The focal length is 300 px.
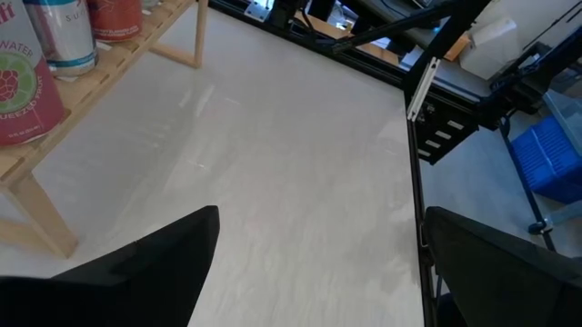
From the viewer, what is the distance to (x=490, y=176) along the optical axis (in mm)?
2172

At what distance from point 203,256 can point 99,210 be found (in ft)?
1.114

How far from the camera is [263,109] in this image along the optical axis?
553 mm

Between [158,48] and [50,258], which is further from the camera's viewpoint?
[158,48]

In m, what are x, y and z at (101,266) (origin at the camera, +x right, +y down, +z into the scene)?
(-0.041, 0.022, 0.063)

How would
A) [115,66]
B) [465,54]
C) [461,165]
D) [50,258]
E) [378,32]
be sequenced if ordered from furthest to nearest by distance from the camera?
1. [465,54]
2. [461,165]
3. [378,32]
4. [50,258]
5. [115,66]

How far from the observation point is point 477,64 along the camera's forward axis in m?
3.150

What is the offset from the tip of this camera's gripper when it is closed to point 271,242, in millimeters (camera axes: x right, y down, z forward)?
(-41, 87, 301)

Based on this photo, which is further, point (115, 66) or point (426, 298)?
point (426, 298)

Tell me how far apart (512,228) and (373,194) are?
192.9 centimetres

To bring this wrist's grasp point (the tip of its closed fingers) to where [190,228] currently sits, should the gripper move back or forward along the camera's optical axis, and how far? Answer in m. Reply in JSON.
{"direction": "back", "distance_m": 0.025}

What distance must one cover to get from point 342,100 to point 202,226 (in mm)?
601

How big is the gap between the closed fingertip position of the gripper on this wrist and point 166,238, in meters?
0.054

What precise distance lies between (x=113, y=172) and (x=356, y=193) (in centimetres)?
37.3

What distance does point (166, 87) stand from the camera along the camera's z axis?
50.4 centimetres

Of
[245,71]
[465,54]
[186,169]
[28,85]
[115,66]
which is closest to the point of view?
[28,85]

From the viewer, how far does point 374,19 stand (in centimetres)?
89.8

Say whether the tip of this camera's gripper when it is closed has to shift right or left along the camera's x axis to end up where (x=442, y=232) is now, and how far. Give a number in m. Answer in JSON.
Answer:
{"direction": "right", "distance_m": 0.038}

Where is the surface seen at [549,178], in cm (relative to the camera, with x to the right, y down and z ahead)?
(187.6, 8.7, 213.2)

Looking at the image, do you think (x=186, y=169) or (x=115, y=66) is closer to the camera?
(x=115, y=66)

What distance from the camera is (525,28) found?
9.782 ft

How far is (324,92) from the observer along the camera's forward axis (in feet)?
2.118

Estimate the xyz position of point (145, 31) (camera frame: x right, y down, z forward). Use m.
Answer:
(-0.160, -0.147, 0.317)

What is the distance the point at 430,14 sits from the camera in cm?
63.1

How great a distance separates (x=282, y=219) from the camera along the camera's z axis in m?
0.437

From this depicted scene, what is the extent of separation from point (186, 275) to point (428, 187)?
197.8cm

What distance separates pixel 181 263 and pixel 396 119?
0.673m
